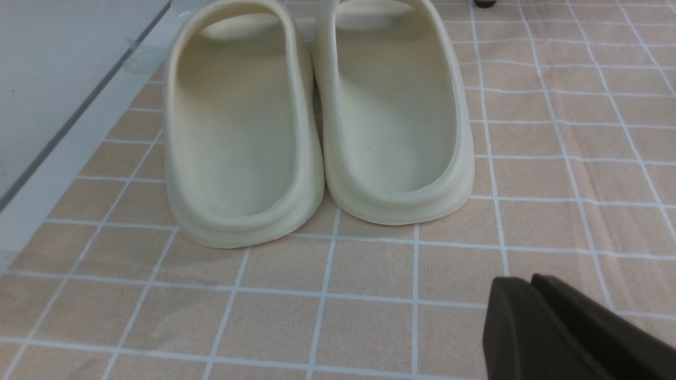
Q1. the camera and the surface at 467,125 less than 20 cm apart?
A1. No

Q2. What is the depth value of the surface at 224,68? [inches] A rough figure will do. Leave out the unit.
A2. 15

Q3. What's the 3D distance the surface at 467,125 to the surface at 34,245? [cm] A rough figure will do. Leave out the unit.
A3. 28

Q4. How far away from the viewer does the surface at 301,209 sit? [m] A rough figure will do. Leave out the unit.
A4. 0.28

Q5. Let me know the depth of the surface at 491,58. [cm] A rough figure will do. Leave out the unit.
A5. 42

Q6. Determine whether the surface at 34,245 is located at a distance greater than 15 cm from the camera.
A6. Yes

